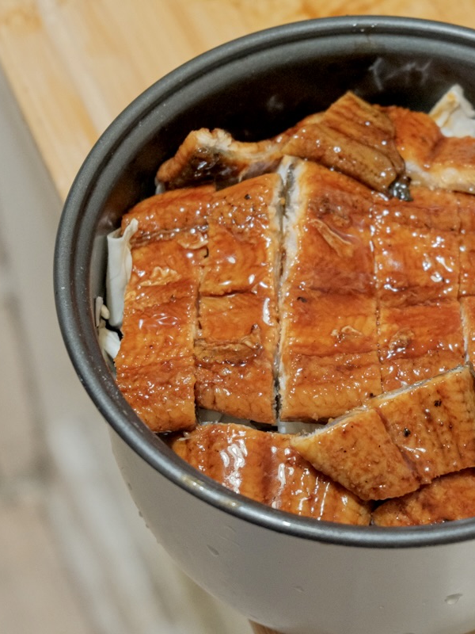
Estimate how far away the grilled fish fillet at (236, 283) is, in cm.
59.3
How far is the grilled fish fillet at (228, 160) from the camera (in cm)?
62.0
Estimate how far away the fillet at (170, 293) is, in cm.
59.1
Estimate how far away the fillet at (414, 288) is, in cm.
59.8
